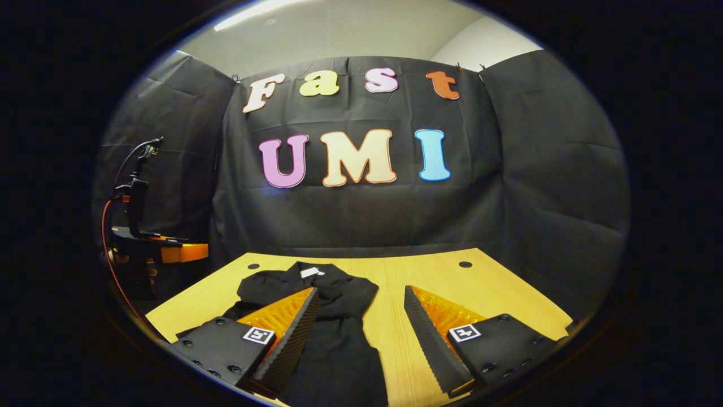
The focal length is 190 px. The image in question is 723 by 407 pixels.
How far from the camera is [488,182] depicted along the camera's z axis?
83.6cm

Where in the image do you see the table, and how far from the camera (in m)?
[497,288], 0.415 m

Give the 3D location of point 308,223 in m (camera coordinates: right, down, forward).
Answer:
(-0.256, 0.010, 0.936)

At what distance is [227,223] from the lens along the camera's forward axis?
2.945 feet

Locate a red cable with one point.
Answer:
[105,237]

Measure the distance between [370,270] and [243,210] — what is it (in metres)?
0.790

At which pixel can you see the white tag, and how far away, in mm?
(312, 272), 607 mm

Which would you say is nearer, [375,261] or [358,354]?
[358,354]

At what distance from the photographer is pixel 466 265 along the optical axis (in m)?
0.600

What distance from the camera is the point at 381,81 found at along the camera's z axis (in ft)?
2.559

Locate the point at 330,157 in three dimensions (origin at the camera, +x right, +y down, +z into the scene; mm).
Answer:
(-138, -357, 874)

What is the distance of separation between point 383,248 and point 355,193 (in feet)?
1.139

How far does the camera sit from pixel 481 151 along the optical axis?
0.795 m

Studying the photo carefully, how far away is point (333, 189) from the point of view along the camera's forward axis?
900 mm

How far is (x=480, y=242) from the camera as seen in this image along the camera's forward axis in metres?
0.904

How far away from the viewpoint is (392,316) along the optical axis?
37.9 cm

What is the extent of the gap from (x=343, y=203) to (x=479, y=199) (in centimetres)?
73.7

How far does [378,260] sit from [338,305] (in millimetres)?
332

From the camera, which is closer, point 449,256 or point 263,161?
point 449,256

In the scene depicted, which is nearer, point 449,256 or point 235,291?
point 235,291
